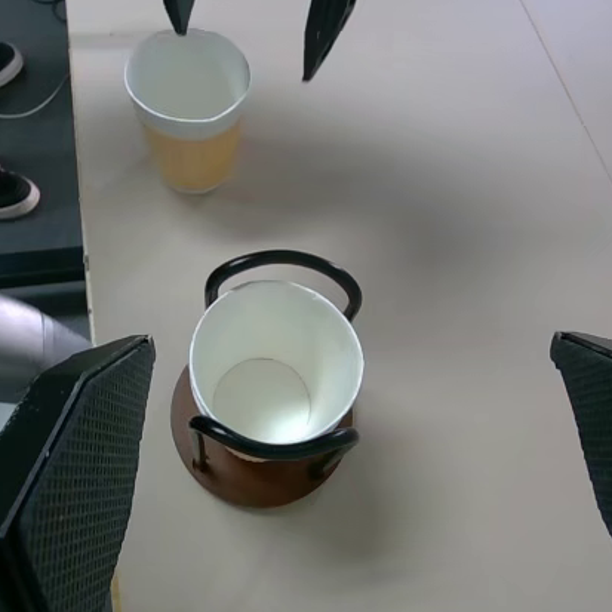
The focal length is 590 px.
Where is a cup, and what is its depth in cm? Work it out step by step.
Pixel: (185, 80)
Endpoints: (142, 128), (249, 84)
Span in pixels = √((249 - 142)² + (128 - 84)²) = 116 px
Real span ≈ 6.8 cm
Depth = focal length × real span / span in pixels = 590 × 6.8 / 116 = 34.6 cm
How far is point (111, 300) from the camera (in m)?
0.360
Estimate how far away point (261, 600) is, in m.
0.304
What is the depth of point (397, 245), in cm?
40.5
